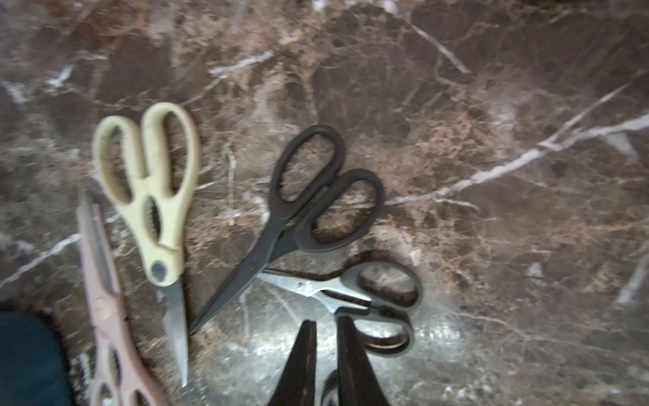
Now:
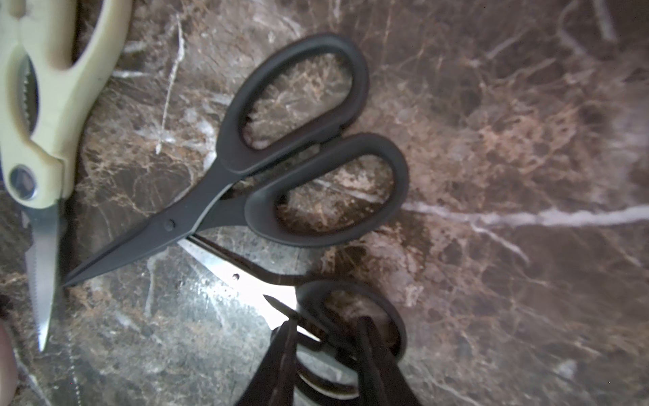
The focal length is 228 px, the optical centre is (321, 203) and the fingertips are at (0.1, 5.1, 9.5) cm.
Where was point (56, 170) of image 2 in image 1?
[176, 256]
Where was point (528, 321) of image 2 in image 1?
[496, 247]
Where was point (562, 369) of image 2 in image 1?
[533, 271]
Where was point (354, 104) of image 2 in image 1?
[339, 157]
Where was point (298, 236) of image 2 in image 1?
[331, 244]
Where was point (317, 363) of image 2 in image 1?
[370, 324]
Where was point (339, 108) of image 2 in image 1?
[332, 161]
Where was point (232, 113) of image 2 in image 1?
[273, 186]
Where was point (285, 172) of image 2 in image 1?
[311, 208]
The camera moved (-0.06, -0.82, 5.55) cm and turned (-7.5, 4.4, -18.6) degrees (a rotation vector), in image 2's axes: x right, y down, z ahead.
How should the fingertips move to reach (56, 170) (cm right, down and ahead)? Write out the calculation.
Match in image 1: (176, 256)
Lens distortion: small
Without the rotation = (176, 256) rotated by (7.5, -4.4, 18.6) degrees = (147, 174)
Disparity in x = 147 − 56 = 91 px
Pixels from centre = 147 − 321 = -174 px
Depth = (focal length × move right − pixels from centre × move ahead) ÷ disparity = (228 × (-0.06) − (-174) × 5.55) ÷ 91 = (-13.68 − (-965.7)) ÷ 91 = 952.02 ÷ 91 = 10.5 cm
Right of the camera ≈ -12.3 cm
Down from the camera ≈ -1.4 cm
Offset = (right, down, depth) − fingertips = (-12.3, -1.4, 10.5) − (0.1, 5.1, 9.5) = (-12.4, -6.5, 1.0) cm
Between the fingers? no
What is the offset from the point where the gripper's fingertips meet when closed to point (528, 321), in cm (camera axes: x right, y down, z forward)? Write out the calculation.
Match in image 1: (496, 247)
Lens distortion: small
Without the rotation = (496, 247) rotated by (7.5, -4.4, 18.6) degrees = (449, 262)
Disparity in x = 449 − 528 = -79 px
Pixels from centre = 449 − 321 = 128 px
Depth = (focal length × move right − pixels from centre × move ahead) ÷ disparity = (228 × (-0.06) − 128 × 5.55) ÷ (-79) = (-13.68 − 710.4) ÷ (-79) = -724.08 ÷ (-79) = 9.2 cm
Right of the camera ≈ 8.3 cm
Down from the camera ≈ 4.5 cm
Offset = (right, down, depth) − fingertips = (8.3, 4.5, 9.2) − (0.1, 5.1, 9.5) = (8.2, -0.6, -0.3) cm
Between the fingers? no
